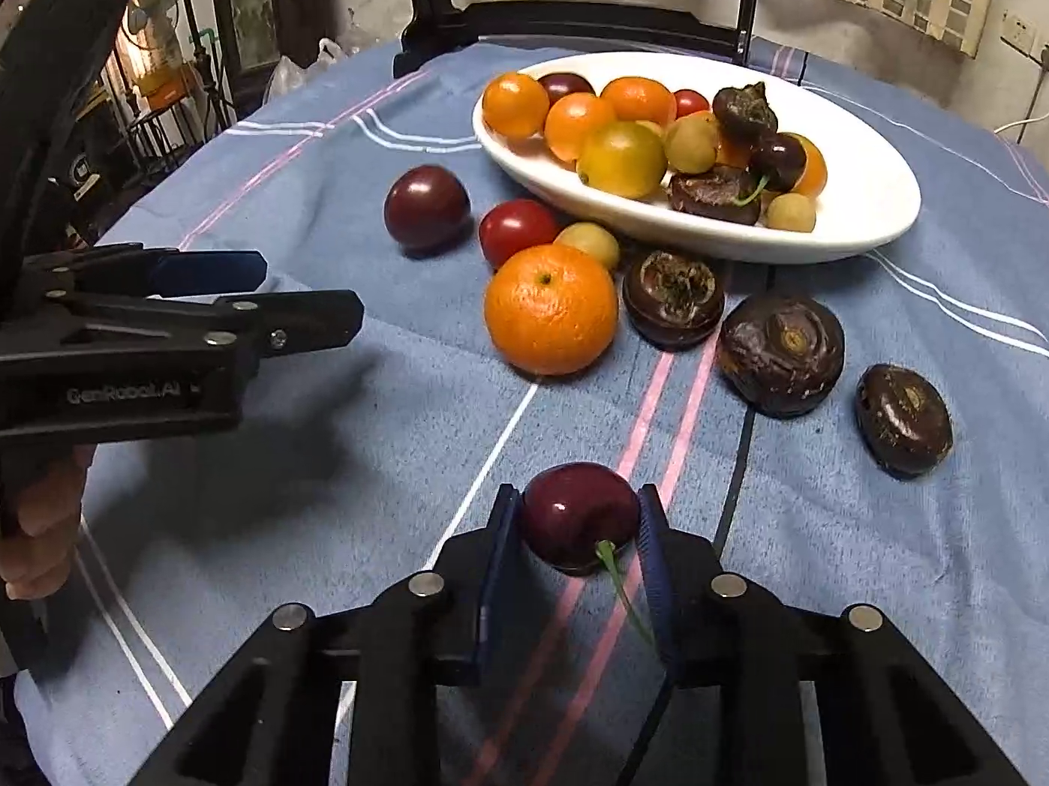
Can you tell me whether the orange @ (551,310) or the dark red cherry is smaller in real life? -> dark red cherry
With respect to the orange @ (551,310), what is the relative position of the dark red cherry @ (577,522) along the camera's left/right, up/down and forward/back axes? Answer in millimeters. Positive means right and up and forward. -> (8, -54, -29)
